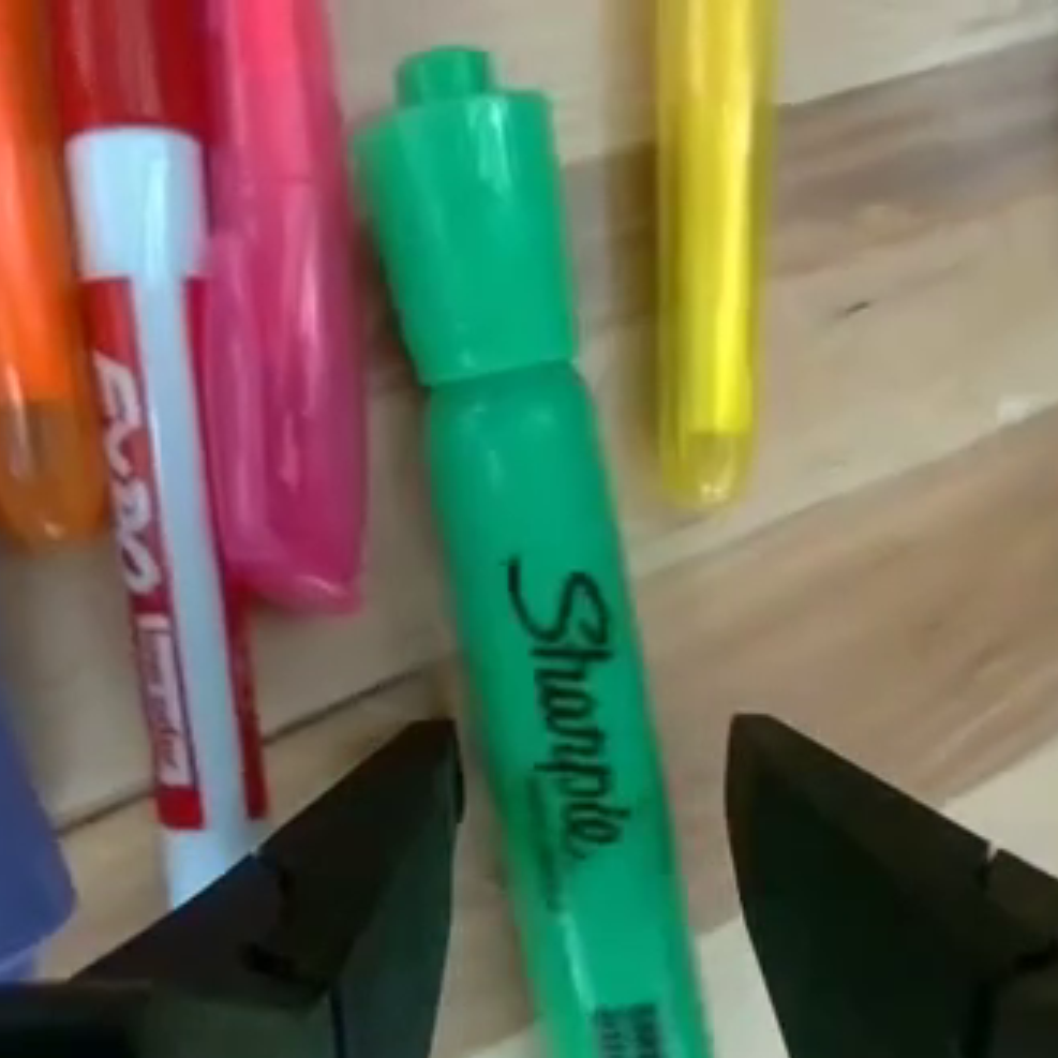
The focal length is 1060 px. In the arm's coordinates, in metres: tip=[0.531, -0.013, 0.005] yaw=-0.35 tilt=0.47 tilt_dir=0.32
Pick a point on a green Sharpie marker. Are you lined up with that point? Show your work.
Green Sharpie marker: pixel (532, 673)
Going straight down, the gripper lands at: (604, 762)
Offset right in the image ≈ -0.013 m
Offset up in the image ≈ 0.011 m
Image right, in the arm's axes = (cos(yaw), sin(yaw)) = (cos(-0.35), sin(-0.35)) = (0.939, -0.343)
Image up, in the arm's axes = (-sin(yaw), cos(yaw)) = (0.343, 0.939)
Move = offset right · image right + offset up · image up = -0.013 · (0.939, -0.343) + 0.011 · (0.343, 0.939) = (-0.008, 0.015) m
Goal = tip + move = (0.531, -0.013) + (-0.008, 0.015) = (0.523, 0.002) m
Distance to move = √((-0.008)² + 0.015²) = 0.017 m
Lined up (within 0.02 m)? 0.017 < 0.02, so yes
